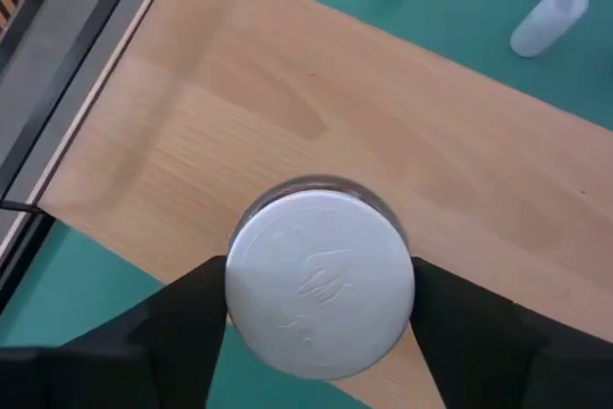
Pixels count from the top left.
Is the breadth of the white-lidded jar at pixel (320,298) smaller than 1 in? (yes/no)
no
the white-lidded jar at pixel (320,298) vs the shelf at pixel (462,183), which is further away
shelf
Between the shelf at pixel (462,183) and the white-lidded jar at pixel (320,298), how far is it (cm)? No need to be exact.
15
